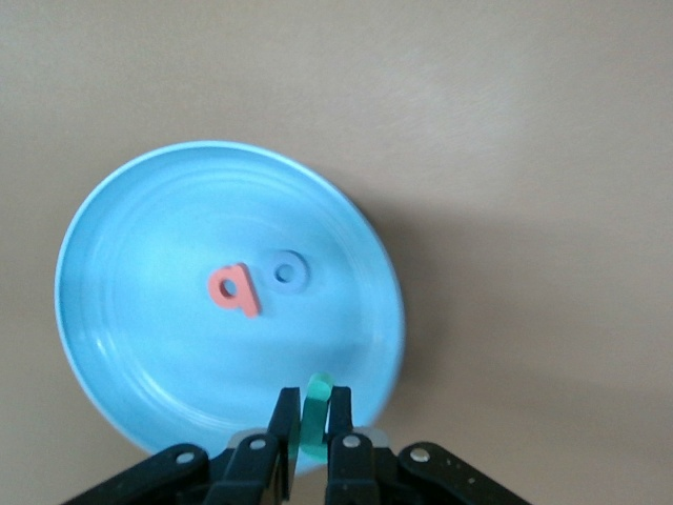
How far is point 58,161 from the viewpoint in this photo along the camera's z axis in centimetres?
24.0

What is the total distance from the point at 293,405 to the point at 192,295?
0.12 m

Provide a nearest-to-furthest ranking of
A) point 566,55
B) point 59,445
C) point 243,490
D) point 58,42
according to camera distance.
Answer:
point 243,490 < point 566,55 < point 58,42 < point 59,445

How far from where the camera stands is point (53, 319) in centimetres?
26.4

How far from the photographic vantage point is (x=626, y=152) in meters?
0.20

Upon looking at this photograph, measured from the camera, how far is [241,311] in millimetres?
241

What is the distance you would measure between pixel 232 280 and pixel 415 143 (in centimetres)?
12.7

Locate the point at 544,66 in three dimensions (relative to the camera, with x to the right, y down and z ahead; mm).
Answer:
(102, -95, 201)

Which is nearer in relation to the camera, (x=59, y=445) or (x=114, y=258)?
(x=114, y=258)

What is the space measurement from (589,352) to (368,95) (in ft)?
0.62

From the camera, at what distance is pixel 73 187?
0.795ft

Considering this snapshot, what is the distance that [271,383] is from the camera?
248mm

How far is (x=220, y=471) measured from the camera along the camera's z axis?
11.1 centimetres

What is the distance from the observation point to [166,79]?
222 millimetres

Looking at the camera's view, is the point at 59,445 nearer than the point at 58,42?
No

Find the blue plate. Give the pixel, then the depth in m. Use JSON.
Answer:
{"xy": [127, 274], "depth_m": 0.239}

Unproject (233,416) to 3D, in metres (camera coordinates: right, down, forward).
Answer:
(-0.067, 0.100, 0.255)

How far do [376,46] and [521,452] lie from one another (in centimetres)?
25.0
